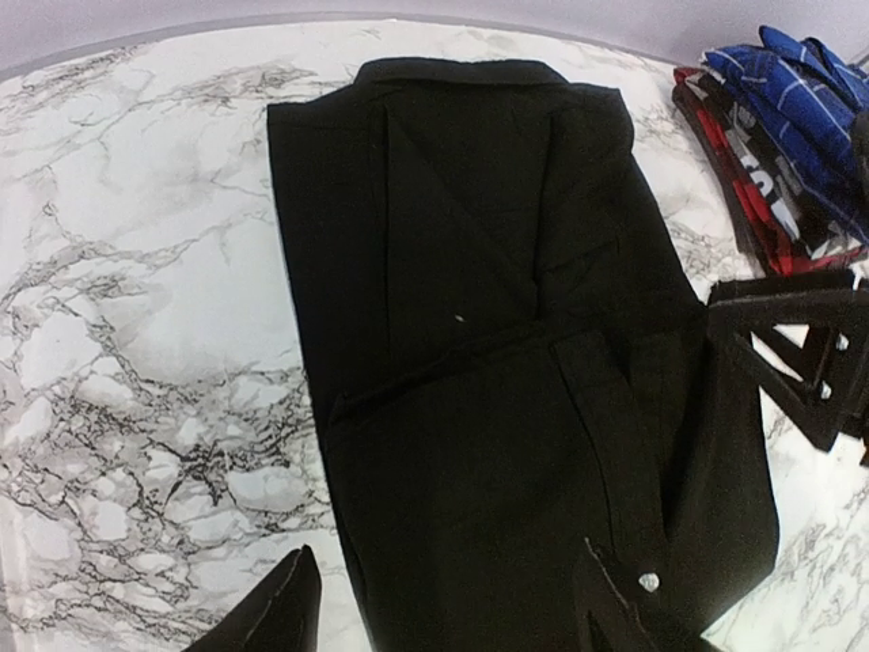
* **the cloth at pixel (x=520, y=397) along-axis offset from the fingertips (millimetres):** 139
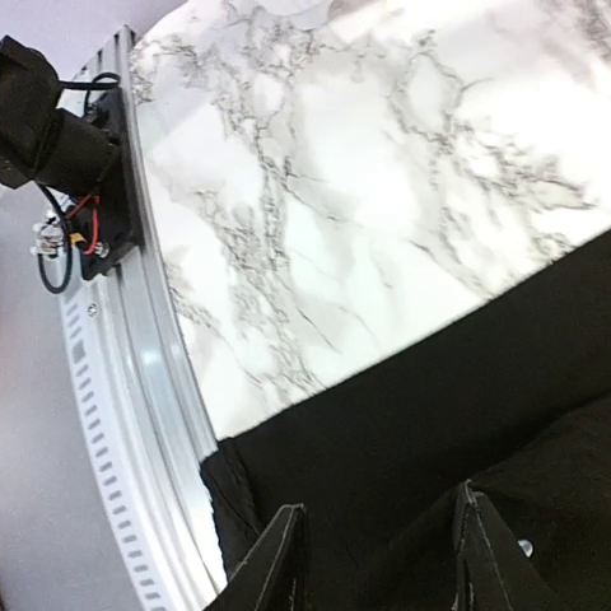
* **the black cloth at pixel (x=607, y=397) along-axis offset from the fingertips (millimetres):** 63
